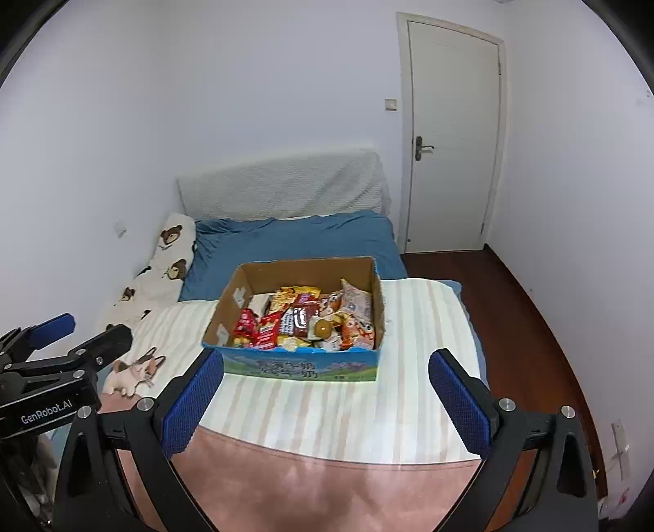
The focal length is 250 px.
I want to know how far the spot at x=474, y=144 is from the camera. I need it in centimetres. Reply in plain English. The depth is 134.1 centimetres.
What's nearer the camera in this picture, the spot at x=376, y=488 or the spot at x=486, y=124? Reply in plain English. The spot at x=376, y=488 is nearer.
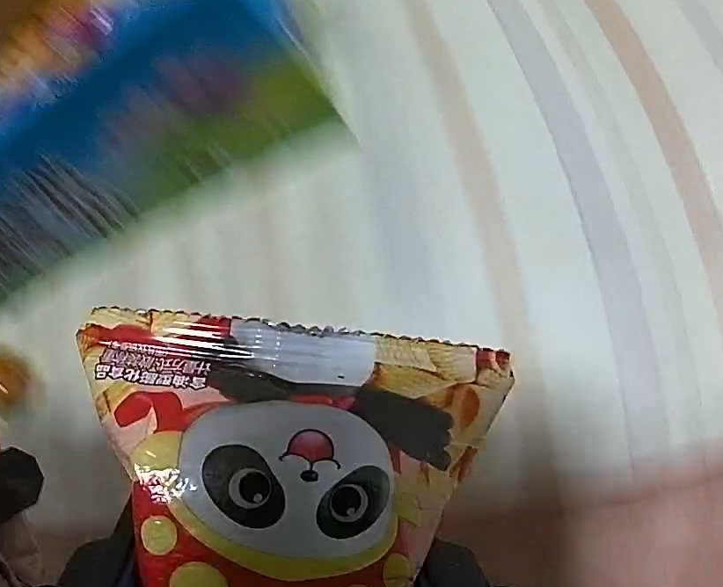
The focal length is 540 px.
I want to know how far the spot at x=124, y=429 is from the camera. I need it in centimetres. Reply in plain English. The depth is 7.7 centimetres.
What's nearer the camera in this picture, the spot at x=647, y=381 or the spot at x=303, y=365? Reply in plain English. The spot at x=303, y=365 is nearer.
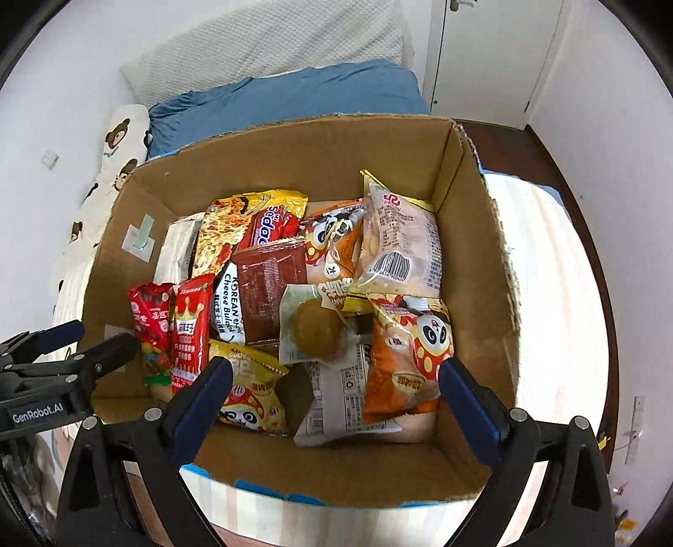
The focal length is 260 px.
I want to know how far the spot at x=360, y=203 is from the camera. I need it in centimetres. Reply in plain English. The depth is 21.1 centimetres.
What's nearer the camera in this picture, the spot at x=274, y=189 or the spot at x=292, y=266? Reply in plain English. The spot at x=292, y=266 is nearer.
